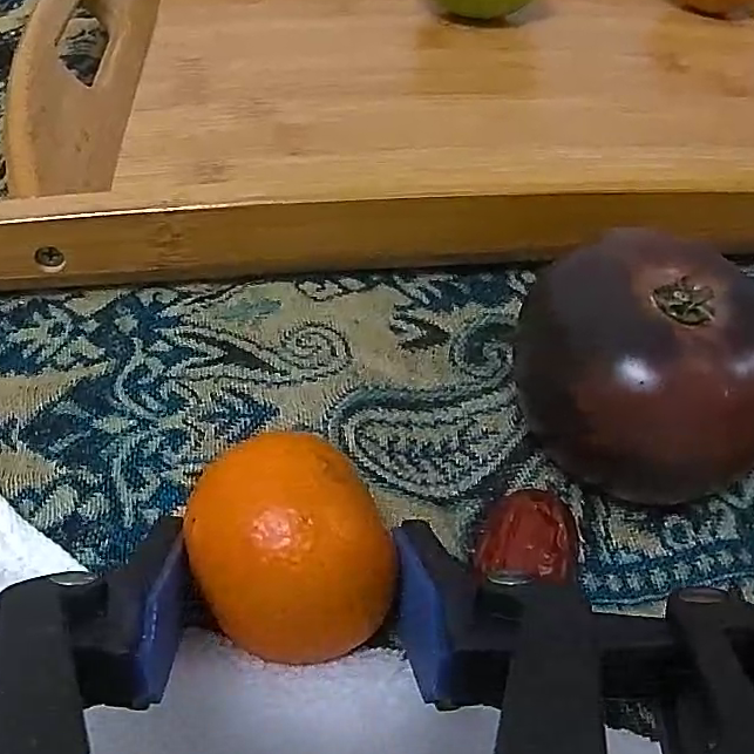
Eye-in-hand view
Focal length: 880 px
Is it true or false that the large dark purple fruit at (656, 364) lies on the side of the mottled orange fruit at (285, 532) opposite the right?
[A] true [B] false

B

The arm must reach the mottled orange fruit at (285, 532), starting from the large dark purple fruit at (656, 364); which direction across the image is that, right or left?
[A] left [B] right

A

